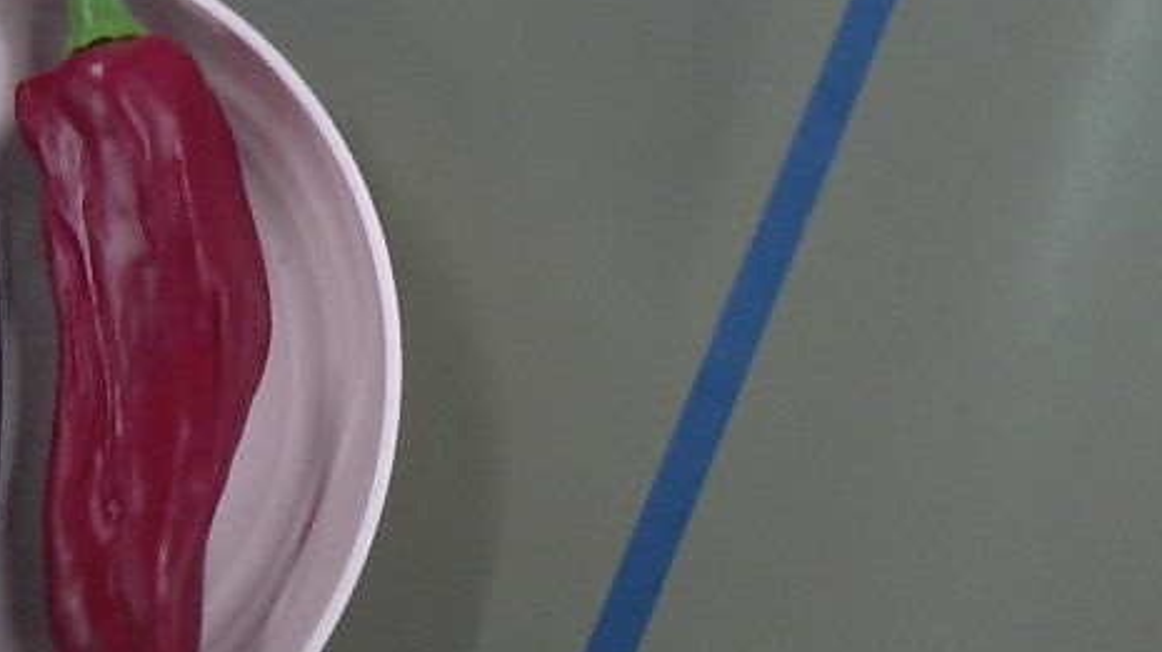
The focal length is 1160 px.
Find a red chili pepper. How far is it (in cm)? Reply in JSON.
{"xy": [158, 273], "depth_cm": 22.1}
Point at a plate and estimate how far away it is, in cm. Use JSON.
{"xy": [308, 483], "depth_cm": 23.8}
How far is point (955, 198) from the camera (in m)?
0.260
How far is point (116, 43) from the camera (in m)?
0.228
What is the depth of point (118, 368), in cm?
21.9
